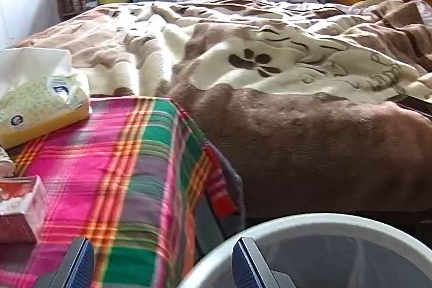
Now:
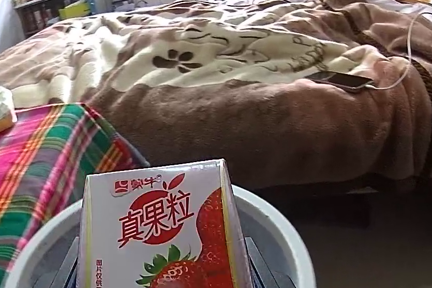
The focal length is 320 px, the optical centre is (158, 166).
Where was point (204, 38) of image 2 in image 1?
[282, 41]
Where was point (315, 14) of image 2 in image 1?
[379, 30]
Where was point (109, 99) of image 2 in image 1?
[190, 97]
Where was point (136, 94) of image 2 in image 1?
[222, 95]
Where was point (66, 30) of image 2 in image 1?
[113, 15]
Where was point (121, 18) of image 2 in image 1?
[175, 8]
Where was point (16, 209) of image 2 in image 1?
[131, 242]
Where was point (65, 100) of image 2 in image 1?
[139, 92]
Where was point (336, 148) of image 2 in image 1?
[420, 179]
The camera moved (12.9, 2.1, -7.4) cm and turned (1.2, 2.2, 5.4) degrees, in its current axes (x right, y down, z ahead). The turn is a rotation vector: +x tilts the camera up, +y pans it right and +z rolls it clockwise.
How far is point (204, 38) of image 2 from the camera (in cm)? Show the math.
In image 1: (282, 41)
Lens distortion: too large to triangulate
Depth: about 79.9 cm
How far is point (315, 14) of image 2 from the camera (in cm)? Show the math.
In image 1: (379, 30)
Lens distortion: too large to triangulate
Depth: about 95.0 cm
